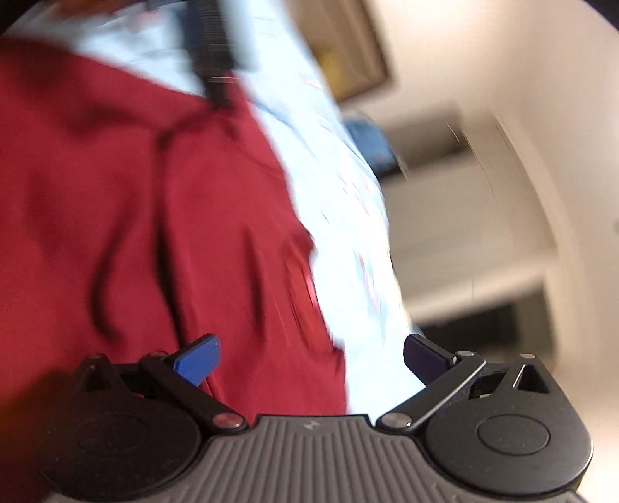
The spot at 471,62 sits one hundred eighty-seven centimetres from the camera.
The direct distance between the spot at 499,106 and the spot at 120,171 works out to three hundred seventy-nine centimetres.
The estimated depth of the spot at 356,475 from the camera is five centimetres.
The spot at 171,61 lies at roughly seventeen centimetres from the camera.
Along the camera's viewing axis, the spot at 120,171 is eleven centimetres out.
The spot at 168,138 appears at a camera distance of sixteen centimetres.
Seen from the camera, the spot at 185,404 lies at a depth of six centimetres.
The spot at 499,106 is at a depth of two hundred forty-six centimetres.
